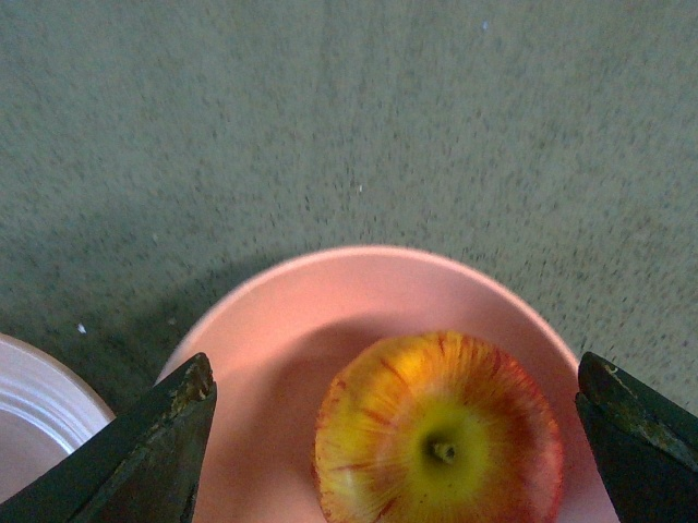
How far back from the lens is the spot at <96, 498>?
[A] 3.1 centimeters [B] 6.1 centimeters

B

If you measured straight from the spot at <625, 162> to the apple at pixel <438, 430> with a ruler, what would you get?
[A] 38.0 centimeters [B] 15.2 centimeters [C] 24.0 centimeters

C

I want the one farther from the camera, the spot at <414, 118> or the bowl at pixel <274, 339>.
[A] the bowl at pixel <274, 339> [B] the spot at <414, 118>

B

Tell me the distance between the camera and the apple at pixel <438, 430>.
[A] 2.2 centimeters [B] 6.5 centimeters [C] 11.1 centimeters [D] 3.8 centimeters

C

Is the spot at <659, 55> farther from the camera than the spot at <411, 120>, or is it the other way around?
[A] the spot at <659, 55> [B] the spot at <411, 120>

A

